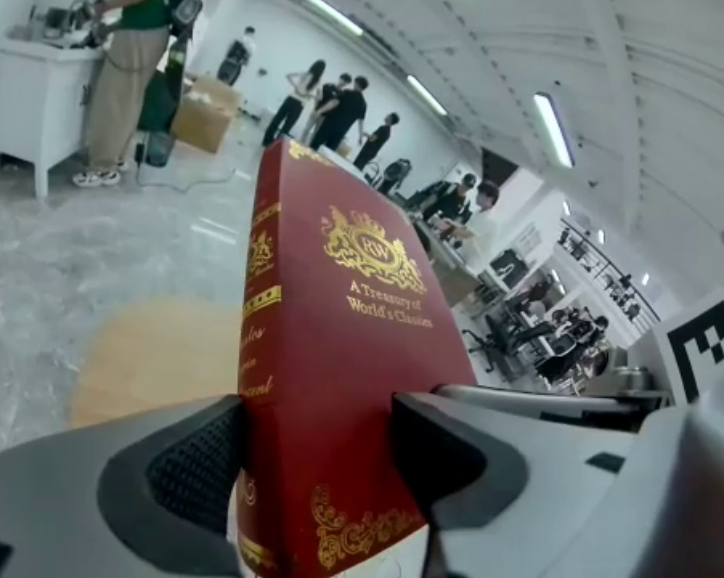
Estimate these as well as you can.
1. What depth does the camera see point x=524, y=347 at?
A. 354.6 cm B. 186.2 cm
A
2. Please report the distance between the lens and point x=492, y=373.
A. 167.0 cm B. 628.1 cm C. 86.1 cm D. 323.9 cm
D
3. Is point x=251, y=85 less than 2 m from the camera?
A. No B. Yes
A
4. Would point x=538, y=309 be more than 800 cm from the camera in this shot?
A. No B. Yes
A
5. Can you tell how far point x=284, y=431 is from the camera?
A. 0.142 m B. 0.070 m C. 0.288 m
B
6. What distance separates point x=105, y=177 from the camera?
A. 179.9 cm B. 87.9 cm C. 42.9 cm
B
